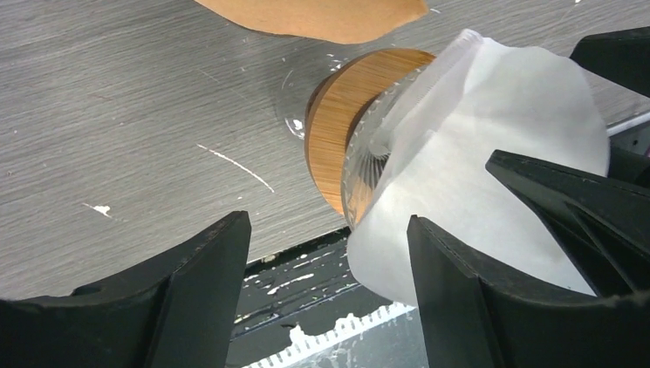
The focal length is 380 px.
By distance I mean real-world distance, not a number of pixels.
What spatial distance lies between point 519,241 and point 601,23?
363 mm

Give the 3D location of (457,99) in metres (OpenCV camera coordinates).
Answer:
(0.041, -0.026, 0.116)

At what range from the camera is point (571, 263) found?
0.497 ft

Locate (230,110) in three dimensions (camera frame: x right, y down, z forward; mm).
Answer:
(-79, -62, 318)

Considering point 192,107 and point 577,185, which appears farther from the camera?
point 192,107

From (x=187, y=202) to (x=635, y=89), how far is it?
0.317 metres

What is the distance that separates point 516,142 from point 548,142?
0.040ft

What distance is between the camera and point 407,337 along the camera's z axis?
18.14 inches

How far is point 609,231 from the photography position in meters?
0.118

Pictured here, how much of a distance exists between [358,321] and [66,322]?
1.353ft

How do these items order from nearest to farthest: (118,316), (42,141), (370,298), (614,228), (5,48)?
(118,316) → (614,228) → (5,48) → (42,141) → (370,298)

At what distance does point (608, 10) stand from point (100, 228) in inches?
21.06

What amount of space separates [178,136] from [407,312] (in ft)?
1.051

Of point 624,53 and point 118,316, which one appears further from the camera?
point 624,53

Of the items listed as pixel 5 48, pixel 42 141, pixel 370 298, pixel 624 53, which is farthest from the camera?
pixel 370 298

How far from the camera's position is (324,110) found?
18.9cm

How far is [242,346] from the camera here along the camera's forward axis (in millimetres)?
399

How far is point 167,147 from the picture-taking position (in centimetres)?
31.5

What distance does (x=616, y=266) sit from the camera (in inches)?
4.71

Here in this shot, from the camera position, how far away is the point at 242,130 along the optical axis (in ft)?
1.071

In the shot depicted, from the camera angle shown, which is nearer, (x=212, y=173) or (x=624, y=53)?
(x=624, y=53)

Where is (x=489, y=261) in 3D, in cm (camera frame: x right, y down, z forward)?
(4.2, 2.0, 9.5)

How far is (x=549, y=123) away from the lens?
13.4 cm
